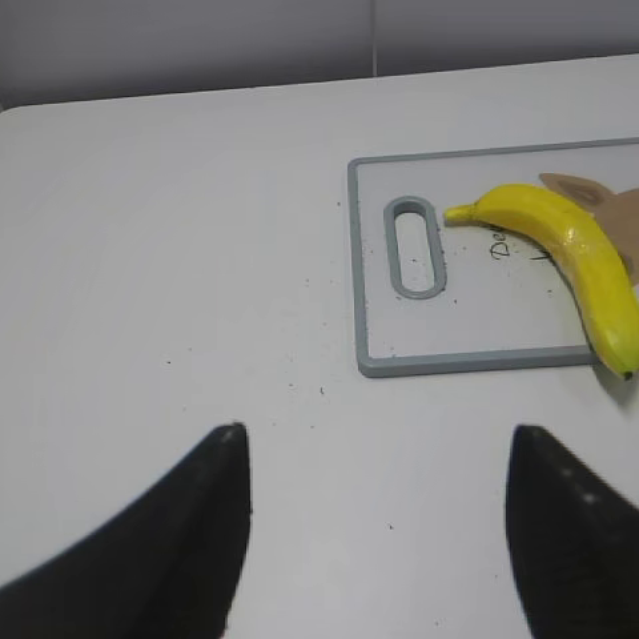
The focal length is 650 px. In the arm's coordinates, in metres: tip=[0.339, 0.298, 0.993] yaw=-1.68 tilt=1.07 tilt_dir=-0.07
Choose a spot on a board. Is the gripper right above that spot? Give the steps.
Board: pixel (376, 266)
Where the gripper would land: below the picture
Gap right in the picture: about -0.012 m
Gap up in the picture: about 0.281 m
Picture right, in the arm's axes = (cos(yaw), sin(yaw)) = (cos(-1.68), sin(-1.68)) = (-0.109, -0.994)
Picture up, in the arm's axes = (-sin(yaw), cos(yaw)) = (0.994, -0.109)
Move = gap right * picture right + gap up * picture up = -0.012 * (-0.109, -0.994) + 0.281 * (0.994, -0.109) = (0.281, -0.019) m
New position = tip + move = (0.339, 0.298) + (0.281, -0.019) = (0.620, 0.279) m
Distance to move = sqrt(0.281^2 + (-0.019)^2) = 0.282 m
Lined up (within 0.02 m)? 0.282 >= 0.02, so no
